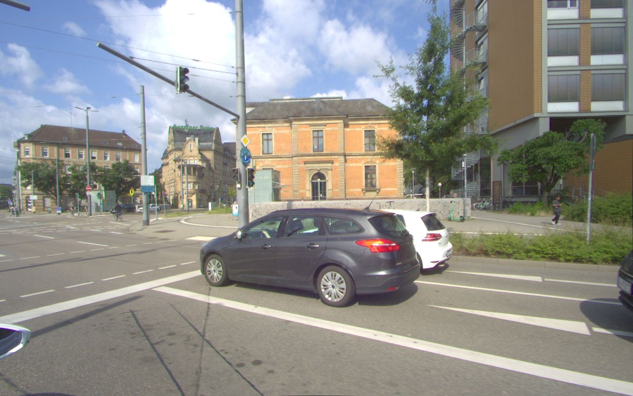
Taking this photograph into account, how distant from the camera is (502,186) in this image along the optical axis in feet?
104

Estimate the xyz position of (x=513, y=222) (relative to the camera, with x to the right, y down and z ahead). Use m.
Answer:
(11.55, 1.07, 19.03)

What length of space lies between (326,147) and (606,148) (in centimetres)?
2496

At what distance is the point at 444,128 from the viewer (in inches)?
370

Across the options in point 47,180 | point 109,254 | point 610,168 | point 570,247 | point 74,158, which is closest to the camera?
point 570,247

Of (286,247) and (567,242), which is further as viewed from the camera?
(567,242)

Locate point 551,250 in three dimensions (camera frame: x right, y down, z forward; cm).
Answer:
(598, 113, 827)

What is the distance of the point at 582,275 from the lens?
278 inches

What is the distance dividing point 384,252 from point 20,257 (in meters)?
12.1

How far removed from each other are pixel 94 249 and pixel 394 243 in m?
12.0

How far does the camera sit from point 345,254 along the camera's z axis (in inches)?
191

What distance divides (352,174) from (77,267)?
3252cm

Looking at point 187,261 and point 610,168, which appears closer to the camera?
point 187,261

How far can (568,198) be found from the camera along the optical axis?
85.7 ft

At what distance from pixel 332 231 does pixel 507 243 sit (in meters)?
6.02

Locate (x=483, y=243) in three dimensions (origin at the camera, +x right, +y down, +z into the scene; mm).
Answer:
(4667, 1059, 9055)

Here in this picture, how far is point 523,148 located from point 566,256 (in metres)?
20.1

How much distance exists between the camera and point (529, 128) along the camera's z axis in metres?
27.3

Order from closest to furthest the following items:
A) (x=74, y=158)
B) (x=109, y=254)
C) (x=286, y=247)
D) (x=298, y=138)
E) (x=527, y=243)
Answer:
(x=286, y=247), (x=527, y=243), (x=109, y=254), (x=298, y=138), (x=74, y=158)

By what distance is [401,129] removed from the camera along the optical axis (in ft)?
32.1

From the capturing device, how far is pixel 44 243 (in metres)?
14.4

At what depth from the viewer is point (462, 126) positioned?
9963 millimetres

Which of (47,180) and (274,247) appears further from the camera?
(47,180)
